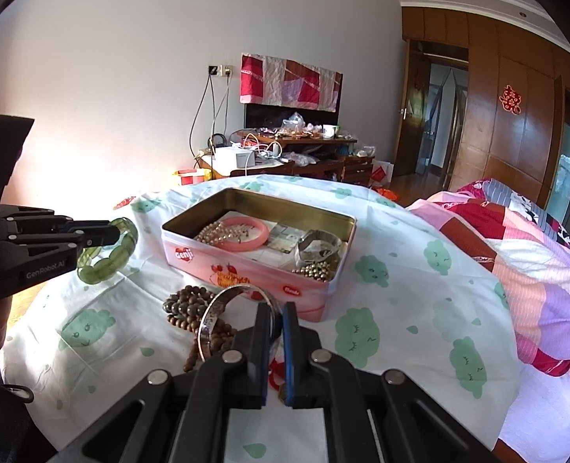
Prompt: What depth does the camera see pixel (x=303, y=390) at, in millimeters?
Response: The depth is 59mm.

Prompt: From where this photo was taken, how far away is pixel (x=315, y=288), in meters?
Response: I'd say 0.193m.

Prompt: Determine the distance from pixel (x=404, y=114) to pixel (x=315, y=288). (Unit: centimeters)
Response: Close to 340.0cm.

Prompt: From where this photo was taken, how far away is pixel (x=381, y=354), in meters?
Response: Somewhere near 0.176m.

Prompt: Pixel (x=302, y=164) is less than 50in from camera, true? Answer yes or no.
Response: no

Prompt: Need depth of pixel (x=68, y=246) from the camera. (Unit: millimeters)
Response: It's about 113mm away.

